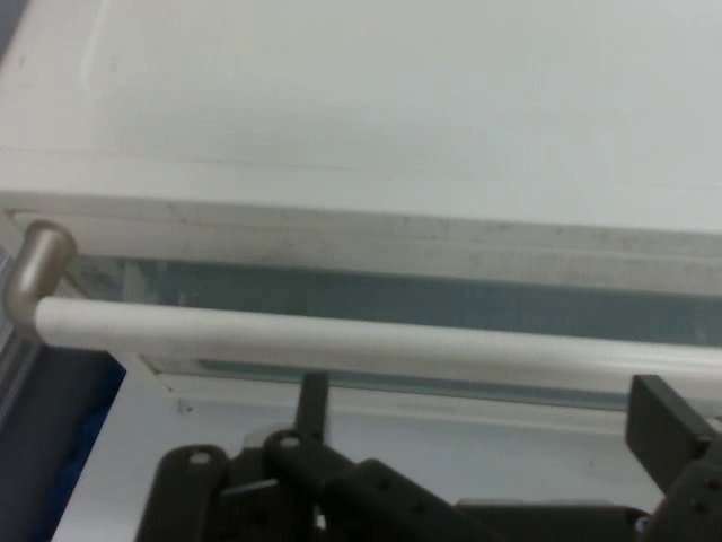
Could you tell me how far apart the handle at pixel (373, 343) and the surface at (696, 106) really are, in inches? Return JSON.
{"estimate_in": 7.0}
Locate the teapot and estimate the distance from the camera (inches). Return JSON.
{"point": null, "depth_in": null}
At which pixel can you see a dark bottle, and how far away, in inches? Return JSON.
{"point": null, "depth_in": null}
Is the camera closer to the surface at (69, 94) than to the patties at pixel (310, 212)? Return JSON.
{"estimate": null}
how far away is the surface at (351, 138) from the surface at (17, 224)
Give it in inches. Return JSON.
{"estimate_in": 6.3}
